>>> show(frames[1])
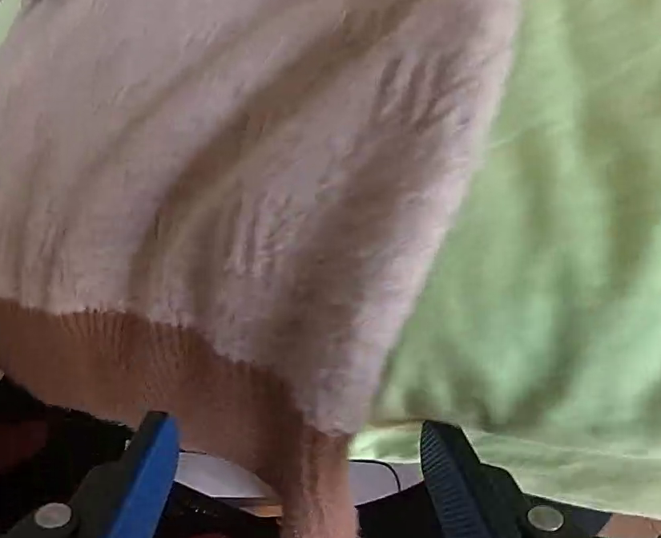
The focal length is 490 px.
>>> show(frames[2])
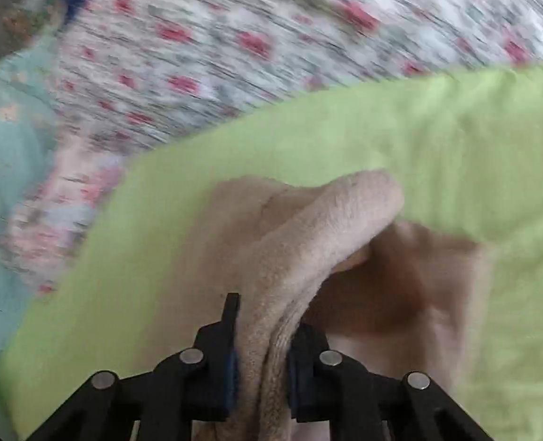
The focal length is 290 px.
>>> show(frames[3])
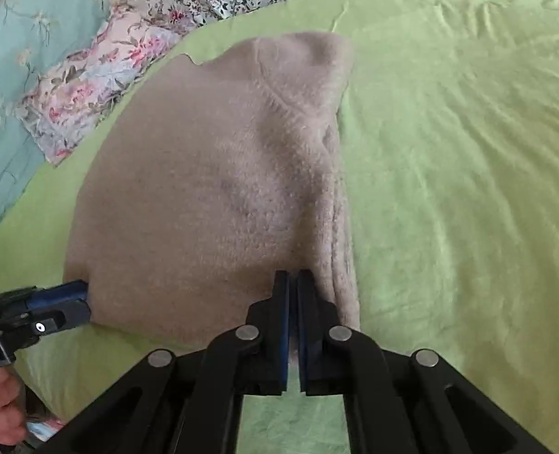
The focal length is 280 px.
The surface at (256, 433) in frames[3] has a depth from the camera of 10 cm.
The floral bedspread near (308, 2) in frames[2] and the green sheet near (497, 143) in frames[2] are 26 cm apart.
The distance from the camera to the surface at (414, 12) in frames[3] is 26 cm.
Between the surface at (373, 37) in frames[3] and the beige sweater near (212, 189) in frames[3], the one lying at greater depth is the surface at (373, 37) in frames[3].
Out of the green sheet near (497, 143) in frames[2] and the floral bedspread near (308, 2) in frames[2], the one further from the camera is the floral bedspread.
